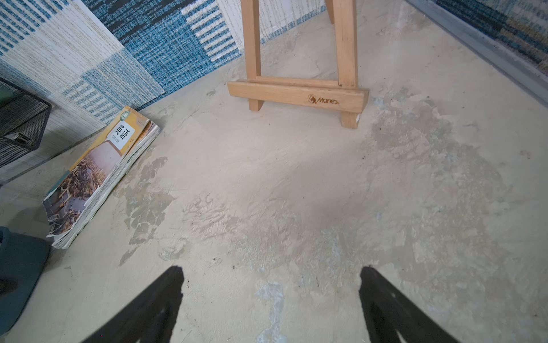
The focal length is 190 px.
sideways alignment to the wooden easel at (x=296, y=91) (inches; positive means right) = 1.1
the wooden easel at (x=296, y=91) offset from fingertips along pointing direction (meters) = 0.186
